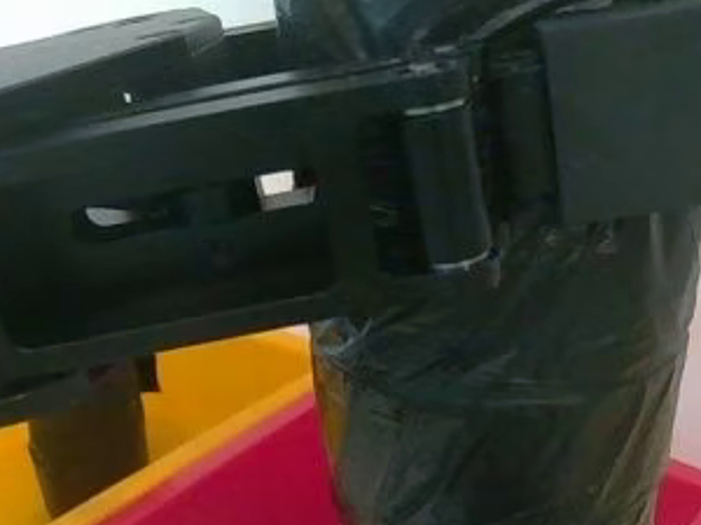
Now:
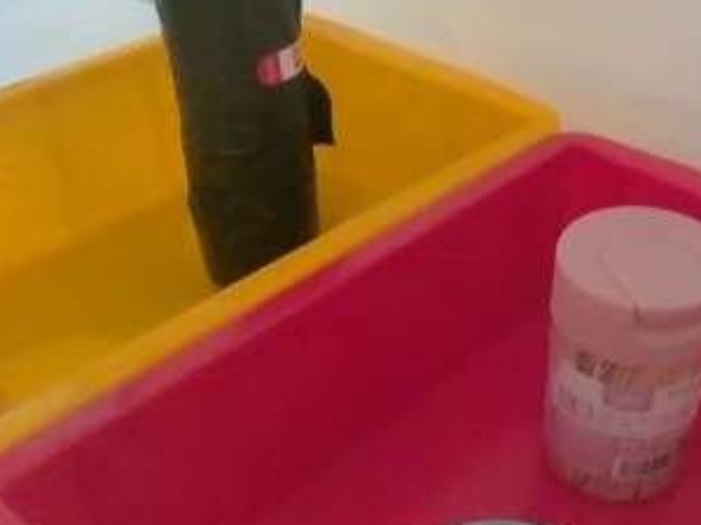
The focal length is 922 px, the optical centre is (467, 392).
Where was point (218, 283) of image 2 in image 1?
[58, 511]
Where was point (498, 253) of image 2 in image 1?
[304, 468]
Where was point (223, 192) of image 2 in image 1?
[61, 436]
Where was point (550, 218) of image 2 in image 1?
hidden
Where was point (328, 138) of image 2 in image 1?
[154, 387]
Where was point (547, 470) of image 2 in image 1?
out of view
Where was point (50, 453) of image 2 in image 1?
out of view
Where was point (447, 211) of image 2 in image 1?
[256, 436]
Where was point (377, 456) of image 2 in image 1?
out of view
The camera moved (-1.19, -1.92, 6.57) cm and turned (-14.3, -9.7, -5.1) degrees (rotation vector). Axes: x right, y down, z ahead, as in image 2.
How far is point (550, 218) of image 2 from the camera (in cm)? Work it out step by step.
In image 1: hidden, so can't triangulate
Depth by eye ≈ 33.1 cm
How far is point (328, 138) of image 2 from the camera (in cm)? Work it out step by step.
In image 1: (154, 387)
Lens distortion: small
With the camera's turn undone = (154, 387) rotated by (14.3, 9.7, 5.1) degrees = (325, 135)
Parallax in x = 325 − 328 = -3 px, too small to triangulate
Depth by eye ≈ 34.2 cm
